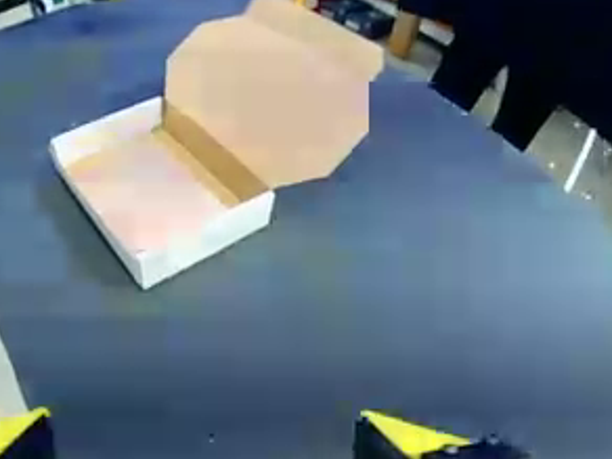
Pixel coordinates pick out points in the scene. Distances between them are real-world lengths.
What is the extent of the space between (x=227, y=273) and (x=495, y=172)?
40.9 cm

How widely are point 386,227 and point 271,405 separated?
22.8cm

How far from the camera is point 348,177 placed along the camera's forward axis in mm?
504

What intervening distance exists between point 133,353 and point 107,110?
0.35 meters

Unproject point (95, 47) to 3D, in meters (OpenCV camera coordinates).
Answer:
(-0.339, -0.318, 0.636)

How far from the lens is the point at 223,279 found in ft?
1.25

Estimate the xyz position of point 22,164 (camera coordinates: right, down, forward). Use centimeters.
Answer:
(-32.5, -8.1, 43.0)

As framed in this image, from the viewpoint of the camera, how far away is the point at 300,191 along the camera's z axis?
473 millimetres

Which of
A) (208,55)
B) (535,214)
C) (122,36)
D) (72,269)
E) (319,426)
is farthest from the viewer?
(122,36)

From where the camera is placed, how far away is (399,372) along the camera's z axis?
0.35 meters

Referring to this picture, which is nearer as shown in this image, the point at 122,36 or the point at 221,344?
the point at 221,344

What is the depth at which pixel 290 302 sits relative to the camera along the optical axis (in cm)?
37.8

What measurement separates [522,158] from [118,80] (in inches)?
24.35

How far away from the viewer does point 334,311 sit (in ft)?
1.25

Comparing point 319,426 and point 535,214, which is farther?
point 535,214

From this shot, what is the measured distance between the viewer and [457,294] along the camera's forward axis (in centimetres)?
42.1

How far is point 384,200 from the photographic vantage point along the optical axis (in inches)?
19.26

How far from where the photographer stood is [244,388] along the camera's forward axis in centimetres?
31.9

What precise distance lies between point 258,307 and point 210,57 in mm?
288

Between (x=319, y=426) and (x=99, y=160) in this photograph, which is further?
(x=99, y=160)

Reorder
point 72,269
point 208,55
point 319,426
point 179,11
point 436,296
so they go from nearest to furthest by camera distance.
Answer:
point 319,426 → point 72,269 → point 436,296 → point 208,55 → point 179,11

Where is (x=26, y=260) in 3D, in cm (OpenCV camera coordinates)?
(-25.9, 2.8, 34.9)

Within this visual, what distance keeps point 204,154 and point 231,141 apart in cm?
4.5
